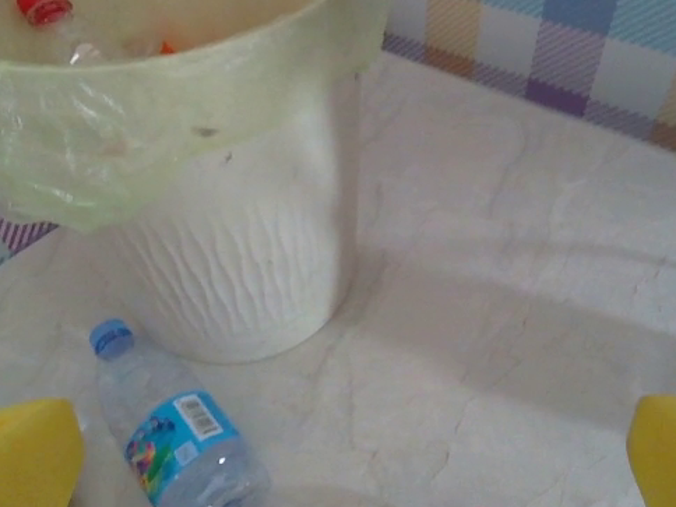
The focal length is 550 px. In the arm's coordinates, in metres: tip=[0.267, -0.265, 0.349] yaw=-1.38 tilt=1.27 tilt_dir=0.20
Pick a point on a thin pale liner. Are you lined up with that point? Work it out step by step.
Thin pale liner: pixel (9, 150)
Going straight down, the gripper lands: below the image
Offset right in the image ≈ -0.166 m
Offset up in the image ≈ 0.170 m
Image right, in the arm's axes = (cos(yaw), sin(yaw)) = (cos(-1.38), sin(-1.38)) = (0.190, -0.982)
Image up, in the arm's axes = (-sin(yaw), cos(yaw)) = (0.982, 0.190)
Move = offset right · image right + offset up · image up = -0.166 · (0.190, -0.982) + 0.170 · (0.982, 0.190) = (0.135, 0.195) m
Goal = tip + move = (0.267, -0.265) + (0.135, 0.195) = (0.402, -0.070) m
Distance to move = √(0.135² + 0.195²) = 0.237 m
Lined up (within 0.02 m)? 0.237 ≥ 0.02, so no
